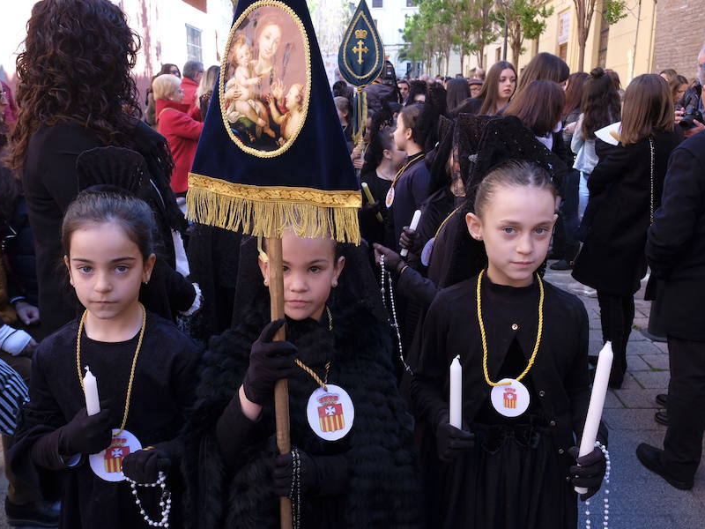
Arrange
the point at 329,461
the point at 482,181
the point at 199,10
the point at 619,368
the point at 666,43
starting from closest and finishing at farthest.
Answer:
the point at 329,461, the point at 482,181, the point at 619,368, the point at 666,43, the point at 199,10

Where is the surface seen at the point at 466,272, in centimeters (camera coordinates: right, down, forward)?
(45, 3, 248)

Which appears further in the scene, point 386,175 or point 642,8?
point 642,8

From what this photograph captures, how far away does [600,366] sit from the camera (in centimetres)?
163

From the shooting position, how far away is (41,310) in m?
2.72

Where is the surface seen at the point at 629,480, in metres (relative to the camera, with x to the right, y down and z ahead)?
(1.62, 1.26, 3.69)

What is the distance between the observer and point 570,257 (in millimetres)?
8005

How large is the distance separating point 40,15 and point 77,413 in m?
1.63

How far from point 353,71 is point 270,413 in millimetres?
6125

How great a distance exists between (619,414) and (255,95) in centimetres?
374

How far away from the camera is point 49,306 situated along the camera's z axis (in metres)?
2.71

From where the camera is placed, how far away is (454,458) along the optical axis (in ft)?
6.63

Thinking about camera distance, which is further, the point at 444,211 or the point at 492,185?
the point at 444,211

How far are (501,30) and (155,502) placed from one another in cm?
2962

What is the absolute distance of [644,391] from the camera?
4780mm

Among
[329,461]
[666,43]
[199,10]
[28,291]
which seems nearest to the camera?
[329,461]

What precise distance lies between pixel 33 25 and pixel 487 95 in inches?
170

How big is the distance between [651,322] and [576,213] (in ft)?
14.3

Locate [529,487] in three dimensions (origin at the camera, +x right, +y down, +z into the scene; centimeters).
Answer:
(61, 77, 217)

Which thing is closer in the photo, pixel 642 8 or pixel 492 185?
pixel 492 185

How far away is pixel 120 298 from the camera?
208 centimetres

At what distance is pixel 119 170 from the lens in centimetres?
245

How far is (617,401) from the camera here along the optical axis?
463 cm
